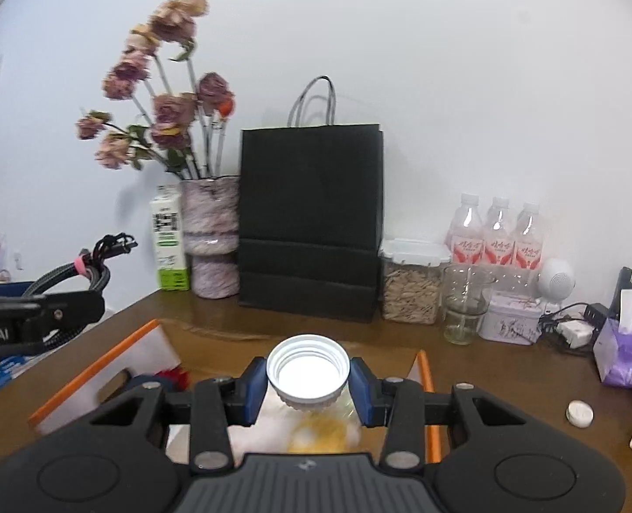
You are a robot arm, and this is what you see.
depth of the surface at 115,57:
69.2 centimetres
lens-to-surface at 274,309 distance:
59.7 centimetres
depth at the surface at 219,71:
63.2 centimetres
depth order the surface at 470,76 vs the surface at 168,158 - farther:
The surface at 168,158
